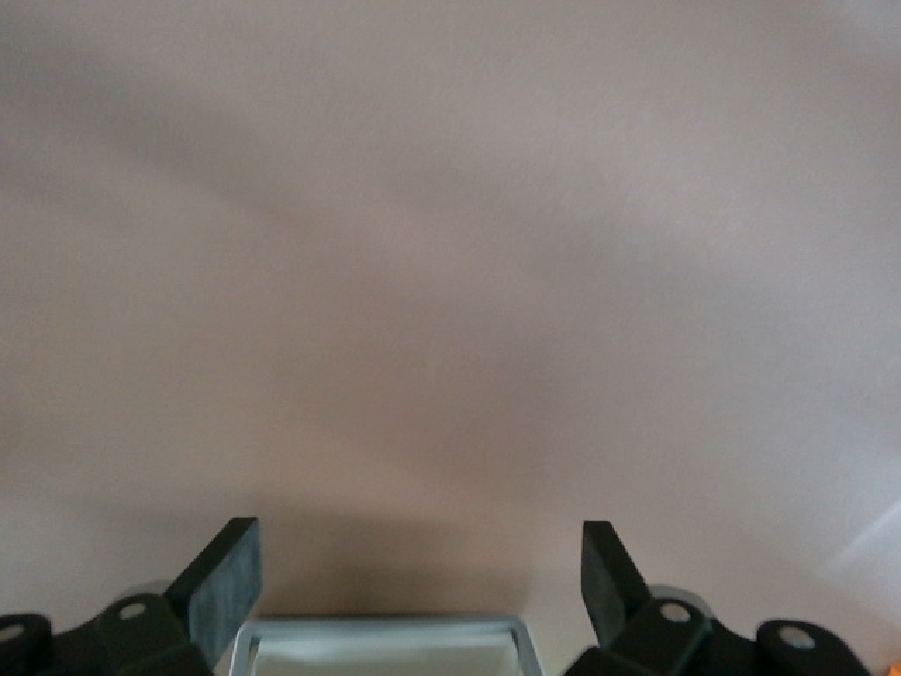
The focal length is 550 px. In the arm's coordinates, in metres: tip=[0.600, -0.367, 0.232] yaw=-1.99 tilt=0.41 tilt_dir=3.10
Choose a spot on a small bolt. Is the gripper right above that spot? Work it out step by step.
Small bolt: at (793, 634)
Going straight down, the gripper lands at: (383, 282)
Gap right in the picture ≈ 0.060 m
Gap up in the picture ≈ 0.040 m (measured in the arm's xy plane; from this camera angle, the point appears below the landing spot)
Picture right, in the arm's axes = (cos(yaw), sin(yaw)) = (cos(-1.99), sin(-1.99)) = (-0.407, -0.913)
Picture up, in the arm's axes = (-sin(yaw), cos(yaw)) = (0.913, -0.407)
Move = gap right × picture right + gap up × picture up = 0.060 × (-0.407, -0.913) + 0.040 × (0.913, -0.407) = (0.012, -0.071) m
Goal = tip + move = (0.600, -0.367) + (0.012, -0.071) = (0.612, -0.438) m
Length of the move = √(0.012² + (-0.071)²) = 0.072 m
Lined up (within 0.02 m)? 0.072 ≥ 0.02, so no
